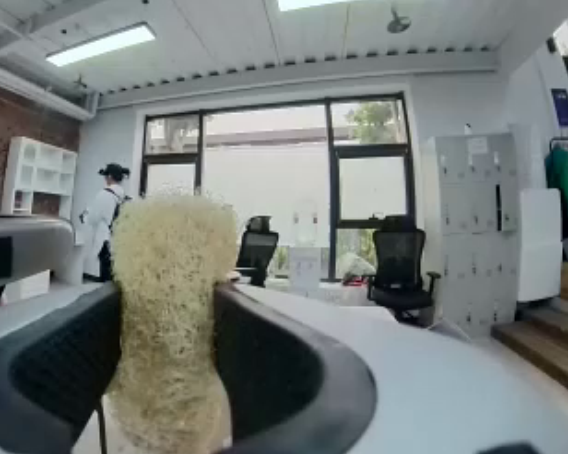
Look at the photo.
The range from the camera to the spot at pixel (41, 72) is 2.11 m.
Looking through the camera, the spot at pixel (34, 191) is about 2.36 m away.
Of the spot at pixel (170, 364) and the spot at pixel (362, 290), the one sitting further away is the spot at pixel (362, 290).
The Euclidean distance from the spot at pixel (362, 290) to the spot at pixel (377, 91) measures 2.21 m.
